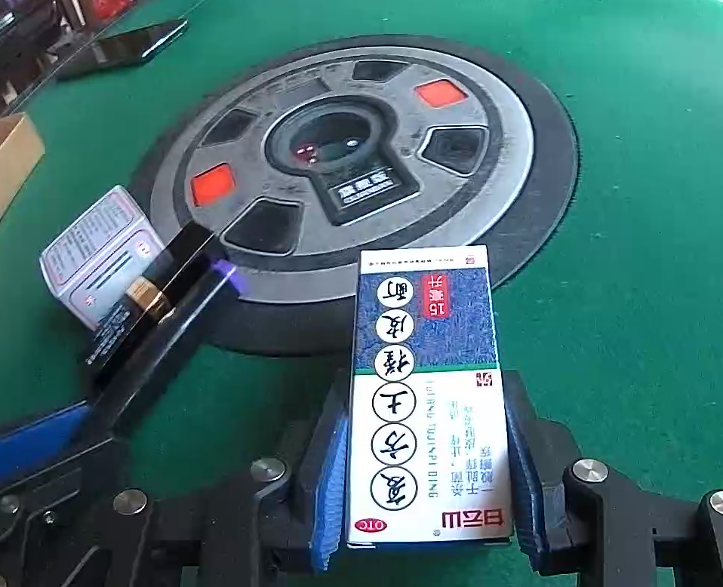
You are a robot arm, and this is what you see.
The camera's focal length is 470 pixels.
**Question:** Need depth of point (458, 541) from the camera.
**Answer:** 7.9 cm.

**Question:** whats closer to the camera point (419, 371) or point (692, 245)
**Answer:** Point (419, 371).

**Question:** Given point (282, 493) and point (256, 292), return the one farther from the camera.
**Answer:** Point (256, 292).

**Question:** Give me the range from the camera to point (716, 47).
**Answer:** 22.4 cm.

